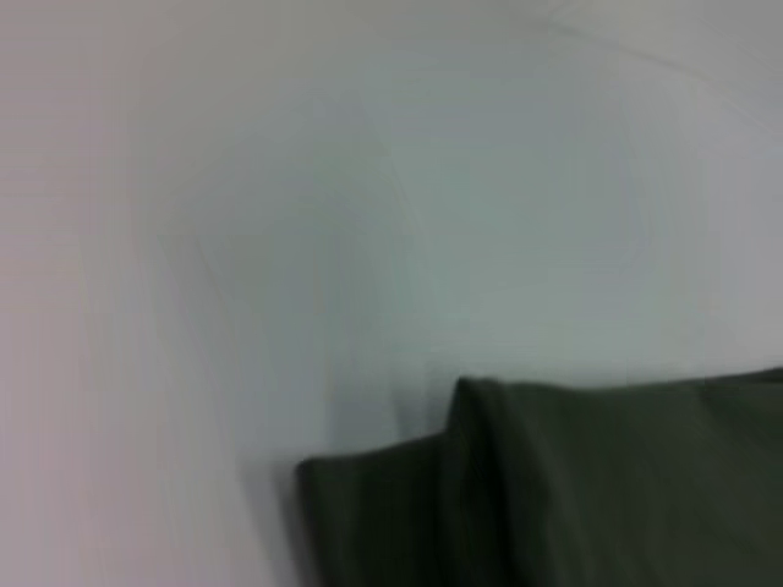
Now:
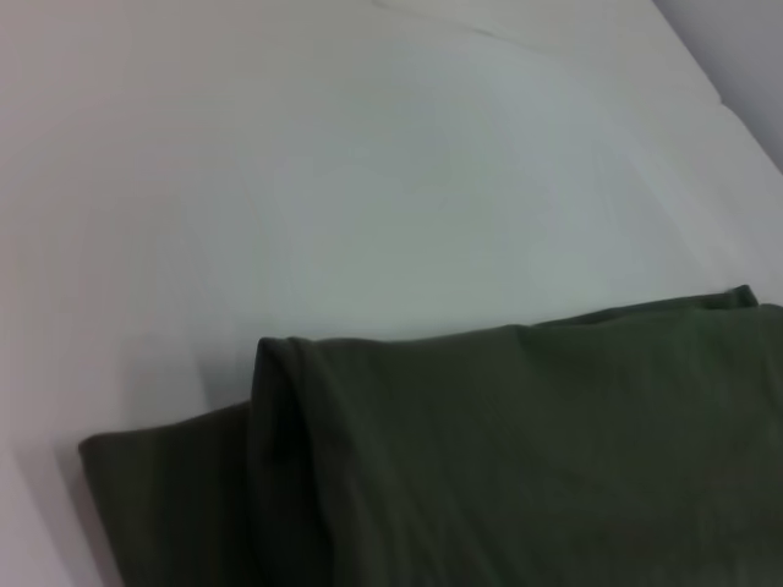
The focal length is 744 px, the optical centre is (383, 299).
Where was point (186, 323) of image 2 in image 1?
[380, 351]
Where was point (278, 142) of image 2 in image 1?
[461, 175]
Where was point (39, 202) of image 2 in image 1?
[257, 229]
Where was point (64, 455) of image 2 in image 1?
[279, 474]
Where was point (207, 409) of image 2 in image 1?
[399, 437]
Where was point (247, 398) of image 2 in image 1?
[439, 431]
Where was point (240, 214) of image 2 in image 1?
[427, 246]
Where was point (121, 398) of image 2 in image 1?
[326, 420]
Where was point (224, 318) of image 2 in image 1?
[414, 348]
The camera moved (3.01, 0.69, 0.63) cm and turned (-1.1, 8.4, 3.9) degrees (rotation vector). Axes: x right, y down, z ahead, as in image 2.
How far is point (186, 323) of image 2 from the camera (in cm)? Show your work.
In image 1: (380, 351)
Lens distortion: small
Corrected for the turn = (380, 351) rotated by (1.1, -8.4, -3.9) degrees = (273, 341)
Shift in x = 273 - 186 = 87 px
Pixels from centre = 273 - 383 = -110 px
Depth = (focal length * move right - pixels from centre * move ahead) / shift = (744 * 3.01 - (-110) * 0.63) / 87 = (2239.44 - (-69.3)) / 87 = 2308.74 / 87 = 26.5 cm
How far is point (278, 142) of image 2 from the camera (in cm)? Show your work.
In image 1: (461, 175)
Lens distortion: small
Corrected for the turn = (461, 175) rotated by (1.1, -8.4, -3.9) degrees = (343, 159)
Shift in x = 343 - 278 = 65 px
Pixels from centre = 343 - 383 = -40 px
Depth = (focal length * move right - pixels from centre * move ahead) / shift = (744 * 3.01 - (-40) * 0.63) / 65 = (2239.44 - (-25.2)) / 65 = 2264.64 / 65 = 34.8 cm
